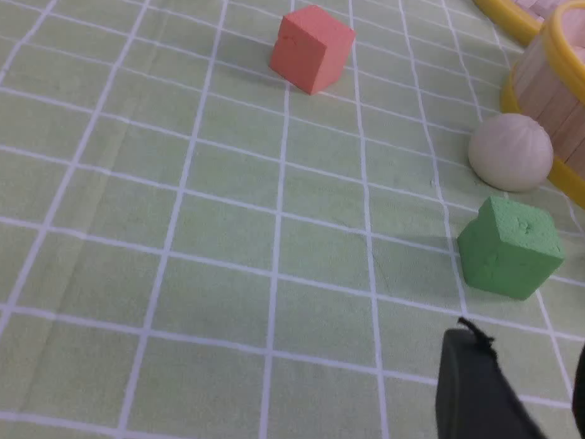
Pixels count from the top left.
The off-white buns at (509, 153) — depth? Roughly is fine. 34cm
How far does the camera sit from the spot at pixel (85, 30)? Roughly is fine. 33cm
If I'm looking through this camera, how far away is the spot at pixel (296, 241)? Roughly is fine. 27cm
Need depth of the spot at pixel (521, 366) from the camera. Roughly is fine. 26cm
